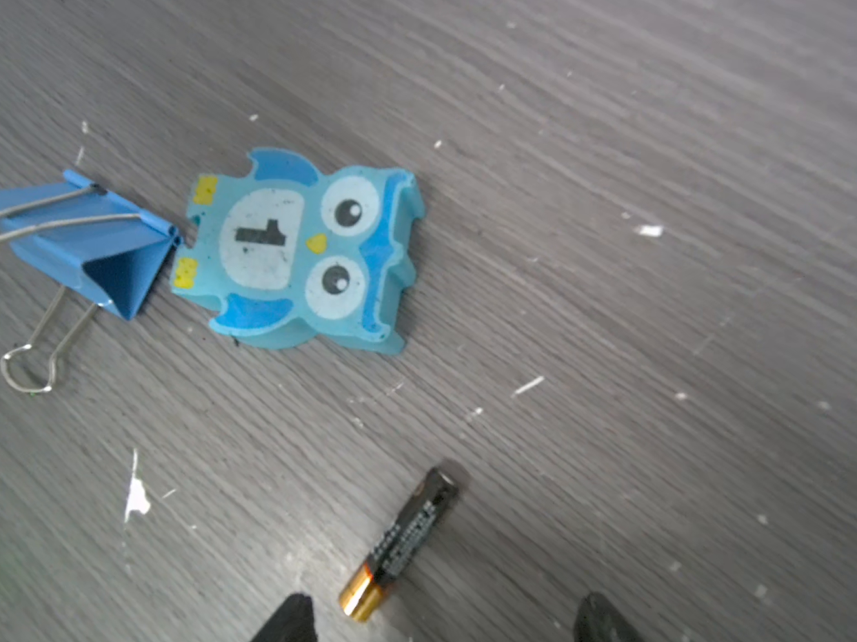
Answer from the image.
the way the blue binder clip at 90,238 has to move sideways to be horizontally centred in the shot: right.
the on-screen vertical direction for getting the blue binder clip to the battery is down
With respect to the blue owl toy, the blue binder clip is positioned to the left in the frame.
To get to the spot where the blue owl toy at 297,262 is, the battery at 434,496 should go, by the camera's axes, 3.9 cm left, 6.2 cm up and 0.5 cm forward.
